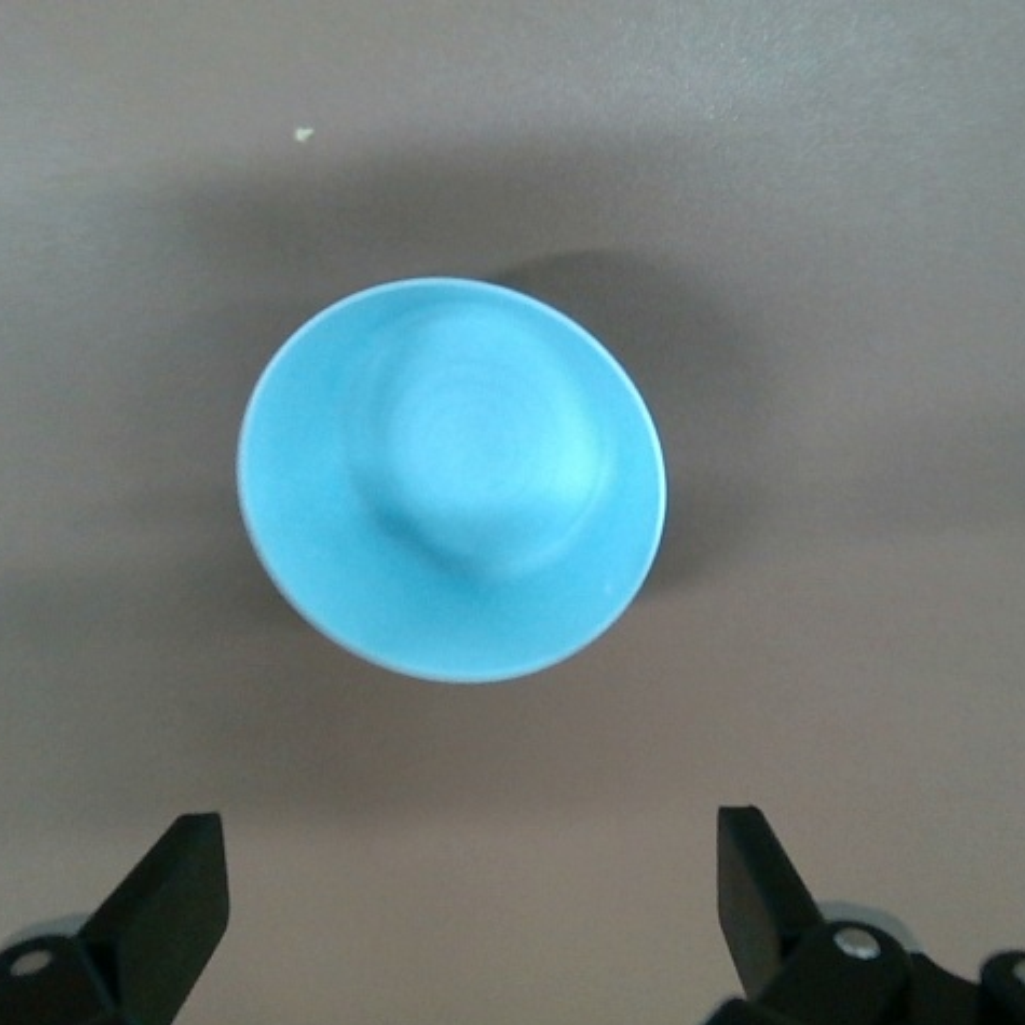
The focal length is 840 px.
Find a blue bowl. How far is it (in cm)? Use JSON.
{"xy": [452, 475], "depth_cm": 27.3}
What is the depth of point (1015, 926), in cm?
32.2
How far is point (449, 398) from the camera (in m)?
0.263
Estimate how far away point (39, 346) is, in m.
0.269
